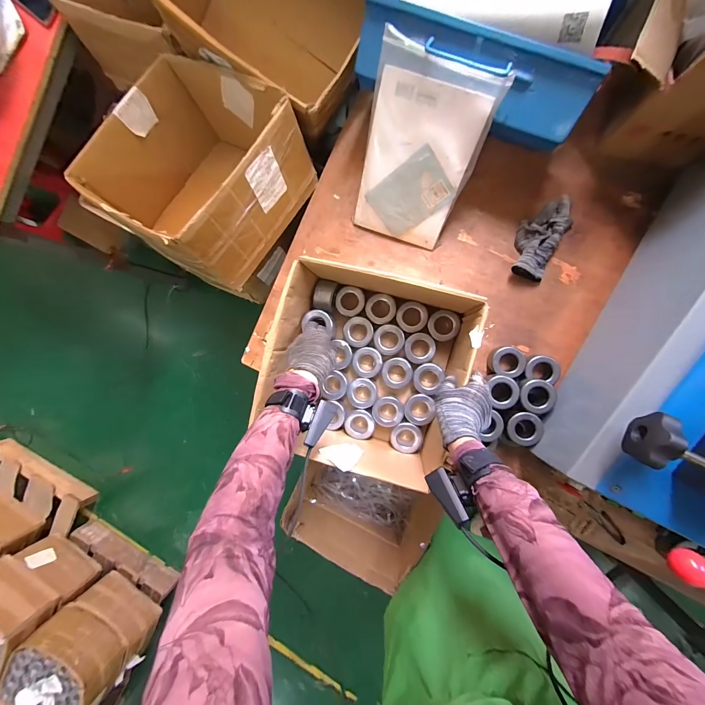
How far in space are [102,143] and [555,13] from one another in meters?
0.747

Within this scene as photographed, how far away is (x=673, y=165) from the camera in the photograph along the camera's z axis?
53.6 centimetres

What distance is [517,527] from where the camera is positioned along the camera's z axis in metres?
0.294

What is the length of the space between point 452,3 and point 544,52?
15.9 centimetres

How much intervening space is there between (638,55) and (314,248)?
54.9 centimetres

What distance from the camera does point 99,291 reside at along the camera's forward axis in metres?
1.520

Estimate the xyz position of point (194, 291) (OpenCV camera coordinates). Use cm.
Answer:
(-77.0, -29.9, 147.4)

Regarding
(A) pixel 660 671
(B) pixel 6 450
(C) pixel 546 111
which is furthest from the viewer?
(B) pixel 6 450

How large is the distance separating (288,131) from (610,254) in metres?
0.637

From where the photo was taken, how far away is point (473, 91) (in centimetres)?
43.2

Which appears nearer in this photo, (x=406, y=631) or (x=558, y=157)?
(x=406, y=631)

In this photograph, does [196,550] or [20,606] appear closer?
[196,550]

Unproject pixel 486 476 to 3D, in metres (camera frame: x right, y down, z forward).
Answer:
(0.156, 0.143, 0.350)

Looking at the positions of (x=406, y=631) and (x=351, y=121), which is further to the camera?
(x=351, y=121)

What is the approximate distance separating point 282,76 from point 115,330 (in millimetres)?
1499

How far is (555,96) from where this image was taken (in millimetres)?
424

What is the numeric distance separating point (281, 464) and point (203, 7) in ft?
2.755

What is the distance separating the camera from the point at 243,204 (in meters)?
0.519

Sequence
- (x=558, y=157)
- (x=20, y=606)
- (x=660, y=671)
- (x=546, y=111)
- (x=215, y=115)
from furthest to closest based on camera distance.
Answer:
(x=20, y=606) > (x=215, y=115) > (x=558, y=157) > (x=546, y=111) > (x=660, y=671)

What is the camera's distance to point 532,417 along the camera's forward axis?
548 mm

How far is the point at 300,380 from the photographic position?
0.434 meters

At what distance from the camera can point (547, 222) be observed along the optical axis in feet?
1.868

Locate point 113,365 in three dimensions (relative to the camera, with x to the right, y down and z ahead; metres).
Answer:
(-1.275, 0.068, 1.614)
